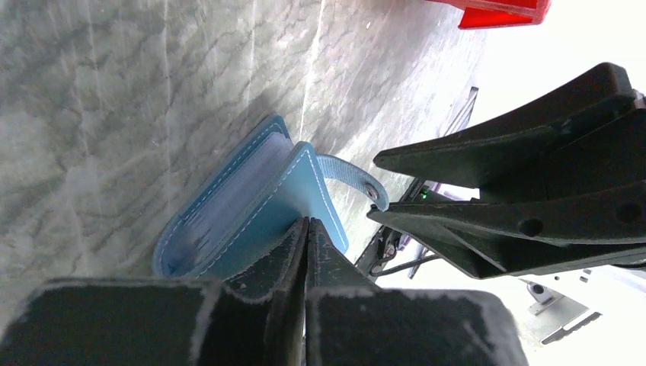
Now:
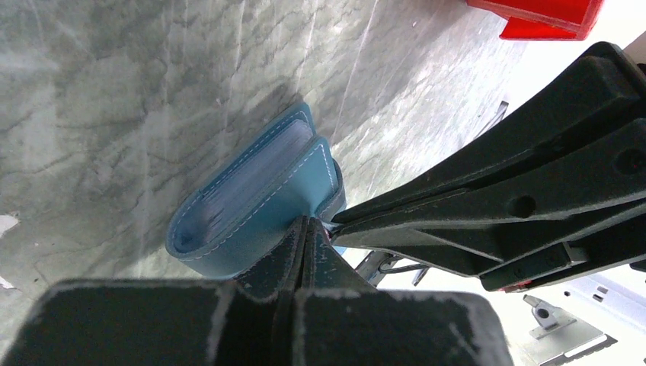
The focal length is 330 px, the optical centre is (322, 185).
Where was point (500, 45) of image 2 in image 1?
[461, 34]
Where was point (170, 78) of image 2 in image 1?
[88, 127]
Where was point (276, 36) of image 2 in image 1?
[212, 62]
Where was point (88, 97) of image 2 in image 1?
out of view
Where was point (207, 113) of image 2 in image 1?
[143, 156]
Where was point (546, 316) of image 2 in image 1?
[541, 291]
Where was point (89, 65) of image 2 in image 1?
out of view
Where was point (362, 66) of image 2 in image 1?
[317, 77]
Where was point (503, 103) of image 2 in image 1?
[473, 88]
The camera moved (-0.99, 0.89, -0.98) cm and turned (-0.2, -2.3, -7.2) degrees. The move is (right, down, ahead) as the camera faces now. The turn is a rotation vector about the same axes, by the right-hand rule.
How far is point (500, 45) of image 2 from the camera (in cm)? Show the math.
Same point in image 1: (461, 34)
Lens distortion: small
With the camera's turn undone = (461, 34) rotated by (0.2, 2.3, 7.2) degrees = (496, 50)
Parallax in y = 50 − 45 = 5 px, too small to triangulate
Depth ≈ 36.5 cm
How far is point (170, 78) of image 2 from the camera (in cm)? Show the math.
Same point in image 1: (88, 127)
Lens distortion: small
With the camera's turn undone = (88, 127) rotated by (0.2, 2.3, 7.2) degrees = (116, 100)
Parallax in x = 116 − 170 = -54 px
Pixels from centre = 116 − 322 = -206 px
Depth = (focal length × move right − pixels from centre × move ahead) / parallax = (330 × (-0.99) − (-206) × (-0.98)) / (-54) = (-326.7 − 201.88) / (-54) = -528.58 / (-54) = 9.8 cm
